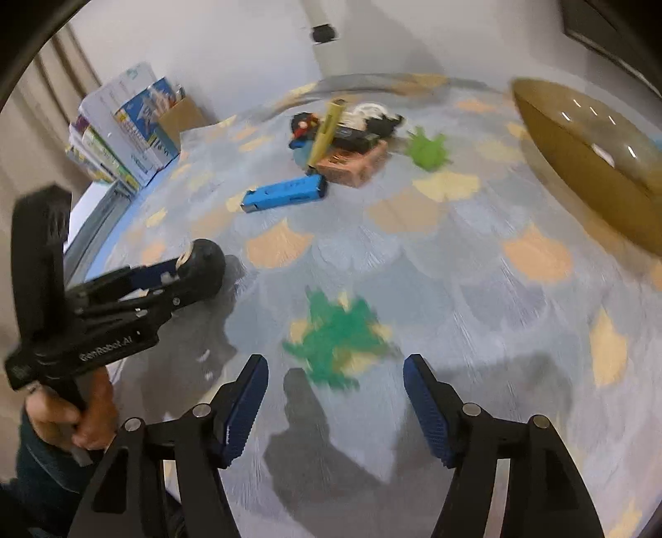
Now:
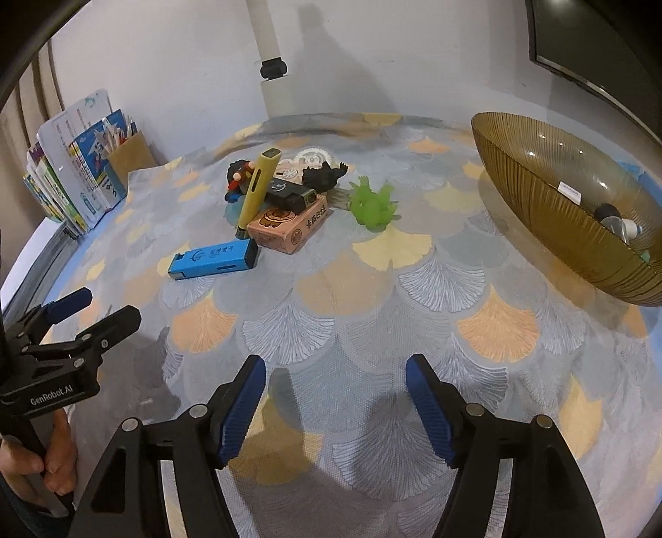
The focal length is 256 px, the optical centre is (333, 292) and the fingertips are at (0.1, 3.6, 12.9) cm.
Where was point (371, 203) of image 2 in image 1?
[427, 148]
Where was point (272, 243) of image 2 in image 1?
[341, 177]
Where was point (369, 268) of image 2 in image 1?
[428, 199]
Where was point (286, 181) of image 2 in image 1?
[350, 128]
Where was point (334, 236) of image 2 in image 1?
[395, 174]
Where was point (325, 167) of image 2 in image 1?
[384, 118]
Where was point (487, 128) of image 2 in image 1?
[527, 92]
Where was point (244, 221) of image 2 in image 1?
[314, 160]
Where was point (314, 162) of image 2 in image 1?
[372, 115]
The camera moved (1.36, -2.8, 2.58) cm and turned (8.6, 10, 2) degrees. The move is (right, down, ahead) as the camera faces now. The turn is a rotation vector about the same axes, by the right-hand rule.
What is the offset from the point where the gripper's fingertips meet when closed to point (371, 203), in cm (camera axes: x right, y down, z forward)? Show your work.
Match in image 1: (427, 148)
Lens distortion: too large to triangulate
Estimated depth ~ 18.5 cm
Right of the camera ~ 2.9 cm
Down from the camera ~ -6.8 cm
Offset = (right, down, depth) - fingertips = (2.9, -6.8, 18.5) - (0.1, 3.6, 12.9) = (2.8, -10.4, 5.6) cm
Between the fingers? no
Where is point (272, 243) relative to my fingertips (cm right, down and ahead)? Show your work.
Match in image 1: (341, 177)
Lens distortion: too large to triangulate
Estimated depth ~ 18.4 cm
Right of the camera ~ -4.6 cm
Down from the camera ~ -3.7 cm
Offset = (right, down, depth) - fingertips = (-4.6, -3.7, 18.4) - (0.1, 3.6, 12.9) = (-4.7, -7.3, 5.5) cm
Between the fingers? no
